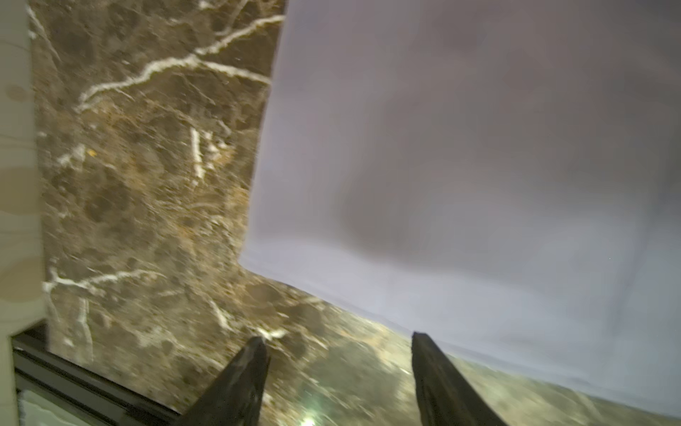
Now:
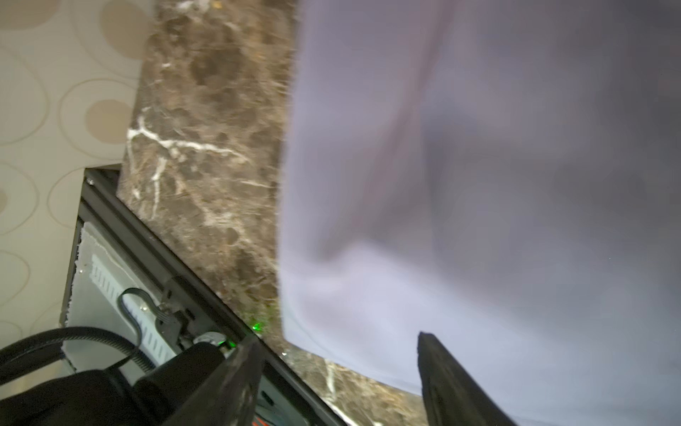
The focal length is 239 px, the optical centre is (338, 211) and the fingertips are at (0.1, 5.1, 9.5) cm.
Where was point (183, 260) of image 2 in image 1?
[132, 389]
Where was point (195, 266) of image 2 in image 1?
[145, 389]
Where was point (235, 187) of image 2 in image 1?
[156, 302]
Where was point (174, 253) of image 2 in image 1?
[121, 385]
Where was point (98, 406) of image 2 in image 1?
out of view
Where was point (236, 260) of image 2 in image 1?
[179, 369]
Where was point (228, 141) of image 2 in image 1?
[138, 263]
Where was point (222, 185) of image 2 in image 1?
[145, 304]
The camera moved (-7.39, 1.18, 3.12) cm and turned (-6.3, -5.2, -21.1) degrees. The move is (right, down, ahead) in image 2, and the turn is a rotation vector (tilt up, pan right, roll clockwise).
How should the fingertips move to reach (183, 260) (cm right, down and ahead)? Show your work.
In image 1: (132, 389)
Lens distortion: small
With the camera's turn undone = (132, 389) rotated by (6.3, 5.2, 21.1) degrees = (138, 271)
Shift in x = 138 - 183 = -45 px
Pixels from centre = 138 - 338 = -200 px
Depth = (focal length * move right - pixels from centre * move ahead) / shift = (239 * (-7.39) - (-200) * 3.12) / (-45) = (-1766.21 - (-624)) / (-45) = -1142.21 / (-45) = 25.4 cm
Right of the camera: about -16.5 cm
Down from the camera: about 4.8 cm
From the fingertips = (right, down, depth) - fingertips = (-16.5, 4.8, 25.4) - (0.1, 5.1, 9.5) = (-16.6, -0.3, 15.9) cm
Would closing now pinch that exact spot? no
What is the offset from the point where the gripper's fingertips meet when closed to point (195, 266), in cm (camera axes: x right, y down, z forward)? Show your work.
In image 1: (145, 389)
Lens distortion: small
With the camera's turn undone = (145, 389) rotated by (6.3, 5.2, 21.1) degrees = (148, 275)
Shift in x = 148 - 195 = -47 px
Pixels from centre = 148 - 338 = -190 px
Depth = (focal length * move right - pixels from centre * move ahead) / shift = (239 * (-7.39) - (-190) * 3.12) / (-47) = (-1766.21 - (-592.8)) / (-47) = -1173.41 / (-47) = 25.0 cm
Right of the camera: about -14.9 cm
Down from the camera: about 5.3 cm
From the fingertips = (right, down, depth) - fingertips = (-14.9, 5.3, 25.0) - (0.1, 5.1, 9.5) = (-15.0, 0.2, 15.5) cm
Would closing now pinch that exact spot? no
